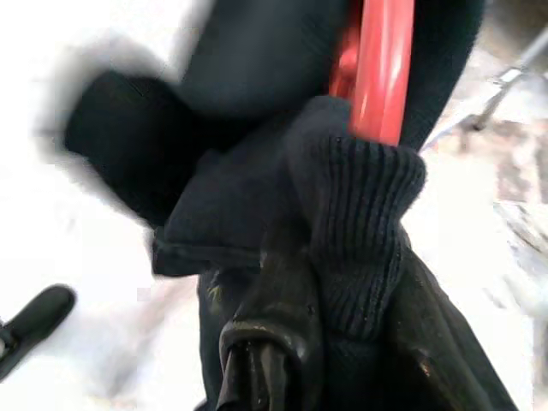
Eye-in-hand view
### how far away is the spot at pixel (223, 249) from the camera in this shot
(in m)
Around 0.120 m.

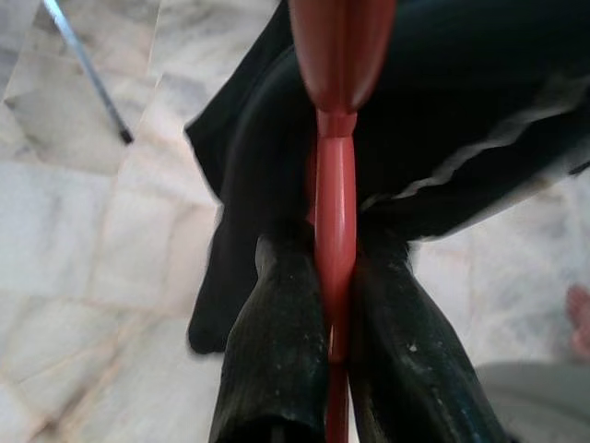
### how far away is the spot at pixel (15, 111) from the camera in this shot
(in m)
Around 0.872 m.

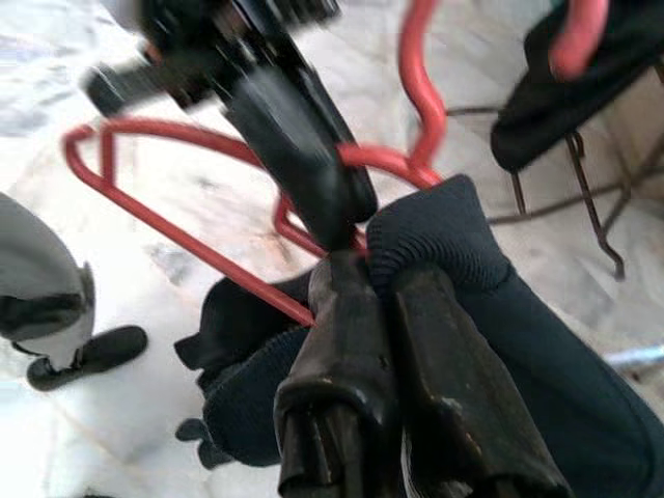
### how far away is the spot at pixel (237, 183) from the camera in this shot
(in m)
Around 1.005 m.

